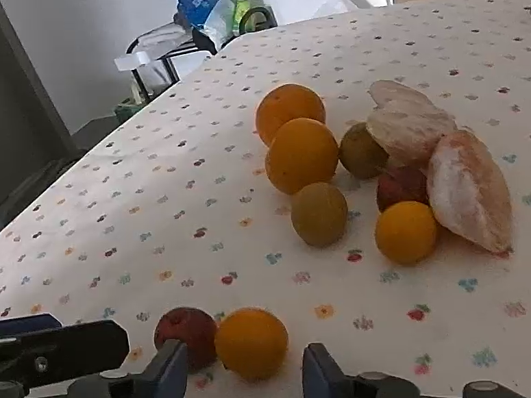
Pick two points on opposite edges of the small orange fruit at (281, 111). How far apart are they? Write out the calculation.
True size ~ 4.0 cm
Edges: (255, 123), (319, 96)
Size in pixels = sqrt((319 - 255)**2 + (123 - 96)**2) = 69 px
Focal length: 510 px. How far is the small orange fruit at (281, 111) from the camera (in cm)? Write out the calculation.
Depth = focal length * true size / size in pixels = 510 * 4.0 / 69 = 29.6 cm
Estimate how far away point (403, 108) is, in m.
0.252
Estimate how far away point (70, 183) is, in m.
0.396
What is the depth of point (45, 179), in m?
2.594
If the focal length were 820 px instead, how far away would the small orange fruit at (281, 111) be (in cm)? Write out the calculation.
Depth = focal length * true size / size in pixels = 820 * 4.0 / 69 = 47.5 cm
